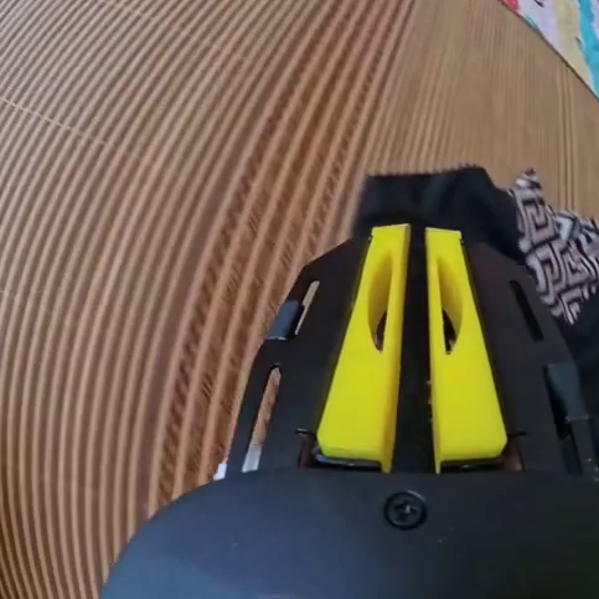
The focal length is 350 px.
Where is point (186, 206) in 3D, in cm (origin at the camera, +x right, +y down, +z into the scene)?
(-7.6, -5.6, 22.3)

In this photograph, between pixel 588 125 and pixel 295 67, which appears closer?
pixel 295 67

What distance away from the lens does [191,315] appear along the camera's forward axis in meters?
0.22

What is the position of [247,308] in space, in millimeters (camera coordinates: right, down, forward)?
(-34, 6, 235)

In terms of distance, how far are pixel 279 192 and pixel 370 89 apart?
0.13 meters

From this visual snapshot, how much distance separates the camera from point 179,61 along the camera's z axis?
0.22 meters

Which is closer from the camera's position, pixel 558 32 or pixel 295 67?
pixel 295 67

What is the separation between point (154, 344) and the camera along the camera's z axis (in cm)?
21.6

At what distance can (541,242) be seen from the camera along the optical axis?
0.28 m

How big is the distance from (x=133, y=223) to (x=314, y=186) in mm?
128

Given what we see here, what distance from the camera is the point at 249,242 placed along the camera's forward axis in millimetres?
236

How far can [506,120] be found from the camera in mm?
322

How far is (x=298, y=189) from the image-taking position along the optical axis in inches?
9.75

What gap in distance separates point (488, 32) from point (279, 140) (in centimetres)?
35.2

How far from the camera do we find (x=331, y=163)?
0.26 meters

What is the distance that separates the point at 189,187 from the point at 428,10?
1.110 feet

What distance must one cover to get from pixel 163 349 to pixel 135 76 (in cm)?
18.2

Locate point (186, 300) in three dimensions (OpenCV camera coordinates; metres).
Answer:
(-0.071, 0.002, 0.223)

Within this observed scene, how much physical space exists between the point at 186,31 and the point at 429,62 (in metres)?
0.24

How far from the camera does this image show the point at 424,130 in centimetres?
28.6

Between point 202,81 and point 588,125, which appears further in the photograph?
point 588,125
